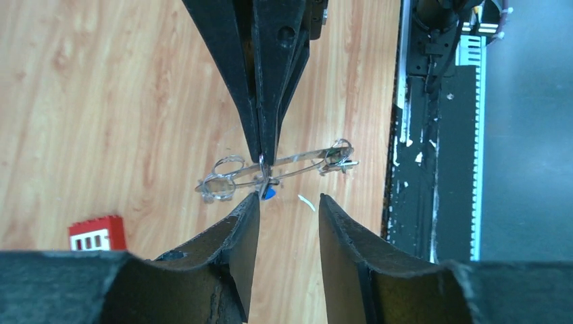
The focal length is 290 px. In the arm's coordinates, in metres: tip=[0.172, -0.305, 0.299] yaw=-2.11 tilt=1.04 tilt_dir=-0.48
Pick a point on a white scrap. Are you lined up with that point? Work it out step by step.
White scrap: pixel (306, 201)
Going straight down, the gripper lands at: (307, 205)
Offset right in the picture: about -0.001 m
Offset up in the picture: about 0.006 m
Picture right, in the arm's axes = (cos(yaw), sin(yaw)) = (cos(-2.11), sin(-2.11)) = (-0.513, -0.858)
Picture up, in the arm's axes = (-sin(yaw), cos(yaw)) = (0.858, -0.513)
Move = offset right * picture right + offset up * picture up = -0.001 * (-0.513, -0.858) + 0.006 * (0.858, -0.513) = (0.006, -0.002) m
Goal = tip + move = (0.172, -0.305) + (0.006, -0.002) = (0.178, -0.307) m
Distance to move = sqrt(0.006^2 + (-0.002)^2) = 0.006 m
Lined up (within 0.02 m)? 0.006 < 0.02, so yes
